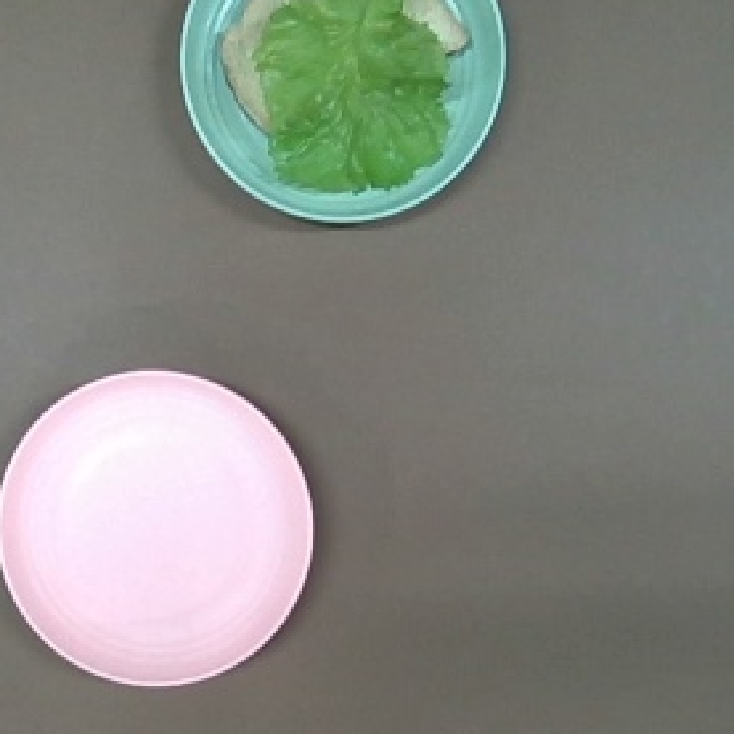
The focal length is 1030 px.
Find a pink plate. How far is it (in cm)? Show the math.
Pixel: (157, 510)
Opposite edges: (155, 372), (155, 684)
Size in pixels = 684 - 372 = 312 px
Real size: about 19.8 cm
Distance = focal length * real size / size in pixels = 1030 * 19.8 / 312 = 65.4 cm
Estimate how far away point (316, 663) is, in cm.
67.0
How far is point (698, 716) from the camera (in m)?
0.667
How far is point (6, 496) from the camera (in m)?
0.647
